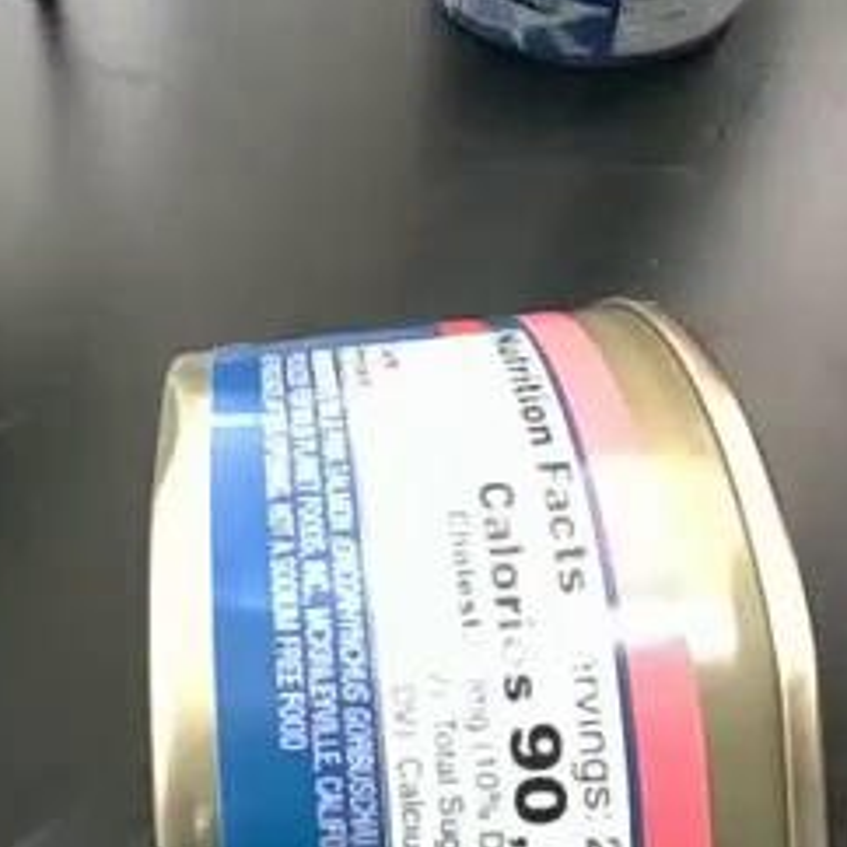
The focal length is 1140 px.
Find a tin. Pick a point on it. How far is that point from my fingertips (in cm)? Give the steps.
Where the fingertips would meet: pixel (465, 762), depth ≈ 11.0 cm
Tin: pixel (484, 652), depth ≈ 7.5 cm
Ahead = object depth - fingertip depth = 7.5 - 11.0 = -3.5 cm
Right of the fingertips ≈ -0.2 cm
Down from the fingertips ≈ -1.3 cm
Distance = √(ahead² + right² + down²) = √((-3.5)² + (-0.2)² + (-1.3)²) = 3.7 cm
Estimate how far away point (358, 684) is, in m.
0.07
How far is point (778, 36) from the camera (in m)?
0.29
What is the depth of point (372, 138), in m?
0.27
